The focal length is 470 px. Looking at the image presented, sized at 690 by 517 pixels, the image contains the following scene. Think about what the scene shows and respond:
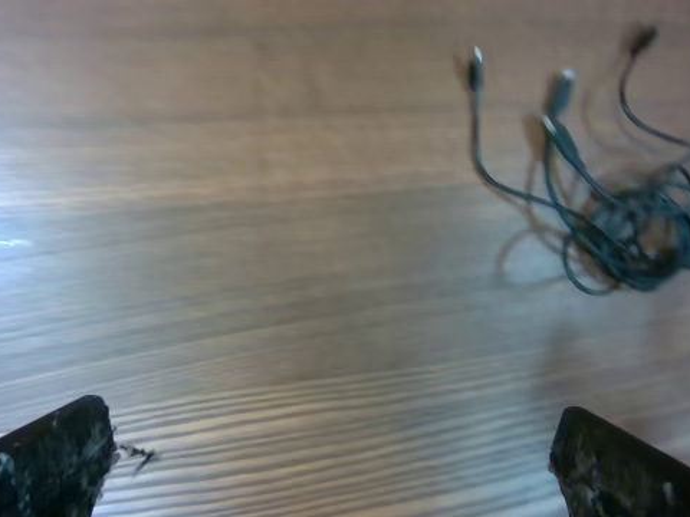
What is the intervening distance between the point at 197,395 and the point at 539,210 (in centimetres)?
27.3

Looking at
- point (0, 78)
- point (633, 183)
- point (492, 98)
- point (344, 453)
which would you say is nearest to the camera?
point (0, 78)

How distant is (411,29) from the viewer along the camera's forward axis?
1.058 ft

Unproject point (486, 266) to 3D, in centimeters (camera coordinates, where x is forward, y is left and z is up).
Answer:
(33.8, -10.2, -0.6)

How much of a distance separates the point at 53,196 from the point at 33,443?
0.775ft

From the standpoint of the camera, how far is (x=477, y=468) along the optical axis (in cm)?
33.8

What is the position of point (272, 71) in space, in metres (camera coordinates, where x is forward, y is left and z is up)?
(0.297, 0.046, 0.120)

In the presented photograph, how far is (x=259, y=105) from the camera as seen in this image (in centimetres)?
29.5

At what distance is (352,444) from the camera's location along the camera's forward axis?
31.3 centimetres

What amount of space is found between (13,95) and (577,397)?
42.9 centimetres

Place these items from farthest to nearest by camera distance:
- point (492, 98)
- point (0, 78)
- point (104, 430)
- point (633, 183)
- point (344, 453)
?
point (633, 183) → point (492, 98) → point (344, 453) → point (0, 78) → point (104, 430)

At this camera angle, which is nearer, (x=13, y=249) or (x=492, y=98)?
(x=13, y=249)

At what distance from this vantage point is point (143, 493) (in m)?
0.278

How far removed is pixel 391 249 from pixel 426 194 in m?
0.046

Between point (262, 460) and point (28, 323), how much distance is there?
16.2 centimetres

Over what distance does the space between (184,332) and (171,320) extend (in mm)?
10

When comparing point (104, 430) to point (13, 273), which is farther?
point (13, 273)

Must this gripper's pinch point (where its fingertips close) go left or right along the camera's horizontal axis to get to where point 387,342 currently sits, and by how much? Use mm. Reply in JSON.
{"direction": "right", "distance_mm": 31}

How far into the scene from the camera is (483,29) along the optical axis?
1.106 feet

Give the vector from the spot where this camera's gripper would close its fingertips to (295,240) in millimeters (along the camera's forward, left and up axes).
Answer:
(206, 30, 46)

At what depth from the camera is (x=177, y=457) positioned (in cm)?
28.3

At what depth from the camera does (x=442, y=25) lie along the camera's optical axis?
328mm

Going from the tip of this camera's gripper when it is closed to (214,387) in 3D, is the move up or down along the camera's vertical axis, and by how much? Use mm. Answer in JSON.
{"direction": "down", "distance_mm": 46}

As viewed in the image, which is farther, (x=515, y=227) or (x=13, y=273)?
(x=515, y=227)

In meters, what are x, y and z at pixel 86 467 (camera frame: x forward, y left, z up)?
(0.086, 0.048, -0.039)

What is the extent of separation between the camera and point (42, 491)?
7.5 centimetres

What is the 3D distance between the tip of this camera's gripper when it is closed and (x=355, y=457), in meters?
0.241
